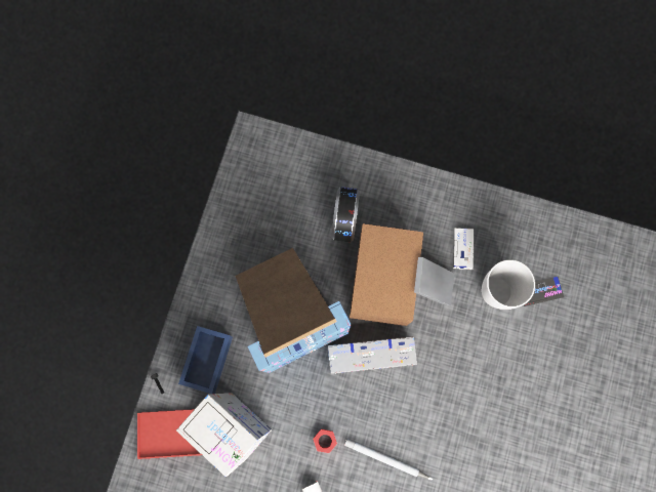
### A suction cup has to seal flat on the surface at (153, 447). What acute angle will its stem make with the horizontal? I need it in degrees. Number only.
90

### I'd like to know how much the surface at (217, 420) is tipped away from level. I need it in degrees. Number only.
0

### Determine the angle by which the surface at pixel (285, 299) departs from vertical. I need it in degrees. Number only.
35

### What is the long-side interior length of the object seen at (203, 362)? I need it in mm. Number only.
79

